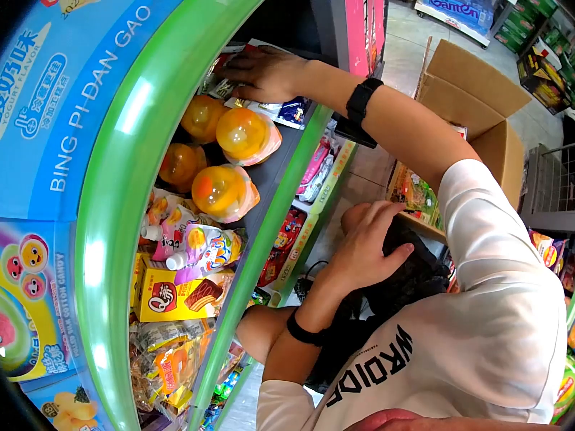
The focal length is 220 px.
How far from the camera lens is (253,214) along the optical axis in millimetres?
375

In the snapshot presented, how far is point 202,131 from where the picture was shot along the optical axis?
0.320m

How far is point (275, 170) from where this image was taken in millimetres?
368

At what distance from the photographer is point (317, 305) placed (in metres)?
0.304

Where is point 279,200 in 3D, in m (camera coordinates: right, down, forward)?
(-0.014, -0.025, 0.374)

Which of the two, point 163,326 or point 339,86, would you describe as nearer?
point 339,86

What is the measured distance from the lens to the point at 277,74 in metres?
0.292

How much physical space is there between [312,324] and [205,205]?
23.0 centimetres

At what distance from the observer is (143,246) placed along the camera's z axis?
0.281 m

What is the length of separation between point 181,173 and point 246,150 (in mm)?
122

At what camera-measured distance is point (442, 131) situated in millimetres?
190

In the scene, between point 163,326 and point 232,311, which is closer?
point 163,326

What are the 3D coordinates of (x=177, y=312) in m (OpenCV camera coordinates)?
(-0.178, 0.156, 0.299)

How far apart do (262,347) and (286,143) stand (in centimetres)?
37.3

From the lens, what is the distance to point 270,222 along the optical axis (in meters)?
0.377

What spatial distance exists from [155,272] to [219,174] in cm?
16.3

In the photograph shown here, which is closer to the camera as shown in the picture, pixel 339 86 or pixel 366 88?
pixel 366 88

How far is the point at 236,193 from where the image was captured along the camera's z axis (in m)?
0.301

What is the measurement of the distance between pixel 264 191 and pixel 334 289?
7.68 inches

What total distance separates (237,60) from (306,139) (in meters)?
0.204

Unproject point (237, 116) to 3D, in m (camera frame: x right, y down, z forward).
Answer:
(-0.071, -0.138, 0.282)

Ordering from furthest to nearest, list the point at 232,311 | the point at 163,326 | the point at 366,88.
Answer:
the point at 232,311 > the point at 163,326 > the point at 366,88

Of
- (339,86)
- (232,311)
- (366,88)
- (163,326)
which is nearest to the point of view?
(366,88)
